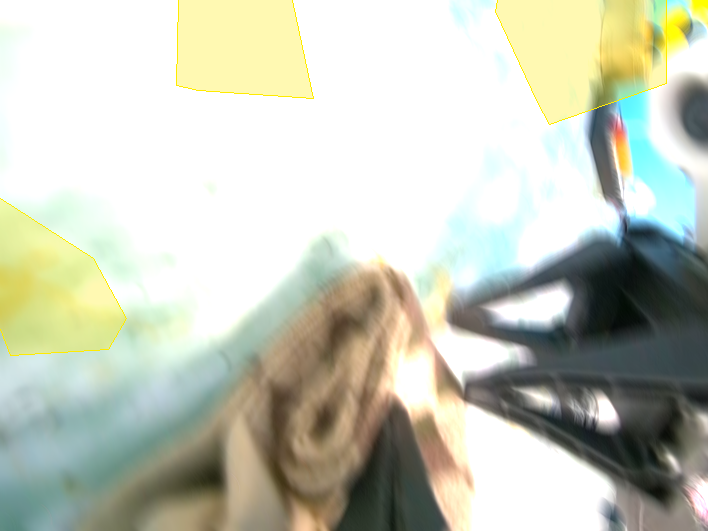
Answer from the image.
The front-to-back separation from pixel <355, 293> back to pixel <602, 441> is 1.0 in.
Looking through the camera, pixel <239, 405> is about 2.9 in away.
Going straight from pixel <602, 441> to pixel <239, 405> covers 5.3 in.
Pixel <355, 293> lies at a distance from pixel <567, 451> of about 4.4 in.
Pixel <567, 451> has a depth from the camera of 4.6 in.
